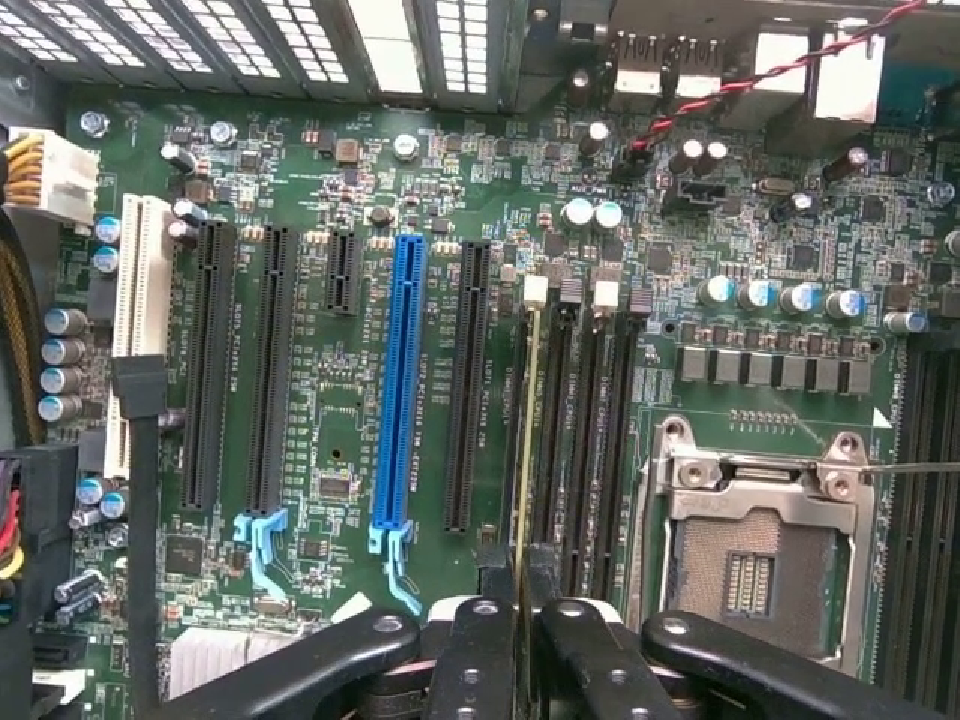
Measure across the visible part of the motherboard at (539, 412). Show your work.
Physical span: about 26.8 cm
Edge pixels: (52, 402), (897, 421)
Span in pixels = sqrt((897 - 52)^2 + (421 - 402)^2) = 845 px
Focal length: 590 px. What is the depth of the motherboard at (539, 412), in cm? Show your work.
Distance = focal length * physical span / span in pixels = 590 * 26.8 / 845 = 18.7 cm
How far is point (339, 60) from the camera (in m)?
0.16
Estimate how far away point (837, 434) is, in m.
0.19
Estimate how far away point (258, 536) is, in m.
0.17
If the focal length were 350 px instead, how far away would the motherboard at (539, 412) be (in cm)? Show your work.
Distance = focal length * physical span / span in pixels = 350 * 26.8 / 845 = 11.1 cm
